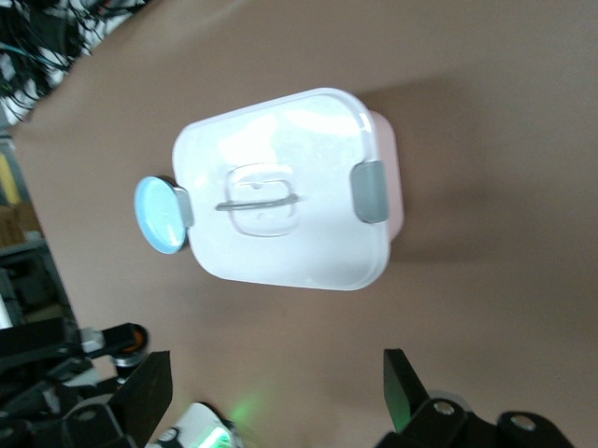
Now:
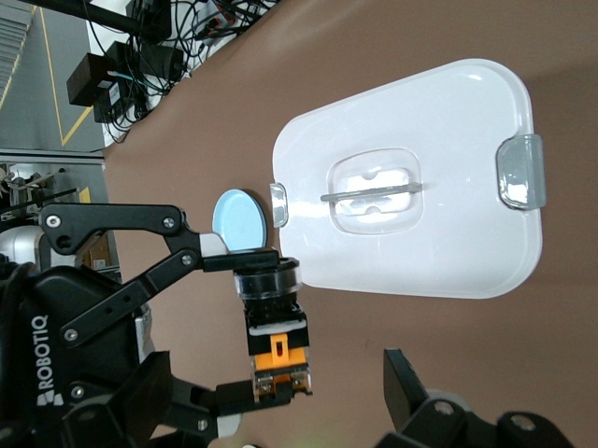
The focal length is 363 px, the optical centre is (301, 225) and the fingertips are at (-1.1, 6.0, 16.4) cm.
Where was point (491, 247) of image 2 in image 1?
[351, 252]
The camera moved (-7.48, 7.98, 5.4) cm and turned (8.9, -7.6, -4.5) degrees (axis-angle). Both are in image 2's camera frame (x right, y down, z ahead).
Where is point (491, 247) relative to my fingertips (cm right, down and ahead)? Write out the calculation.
Match in image 1: (351, 252)
Lens distortion: small
Corrected for the turn = (351, 252) rotated by (-8.9, 7.6, 4.5) degrees = (399, 317)
Parallax in x = 399 − 491 = -92 px
Pixels from centre = 399 − 301 = 98 px
Depth = (focal length × move right − pixels from centre × move ahead) ÷ parallax = (363 × (-7.48) − 98 × 5.4) ÷ (-92) = (-2715.24 − 529.2) ÷ (-92) = -3244.44 ÷ (-92) = 35.3 cm
Right of the camera ≈ 18.7 cm
Down from the camera ≈ 2.2 cm
Offset = (right, down, depth) − fingertips = (18.7, 2.2, 35.3) − (-1.1, 6.0, 16.4) = (19.8, -3.8, 18.9) cm
Between the fingers? no
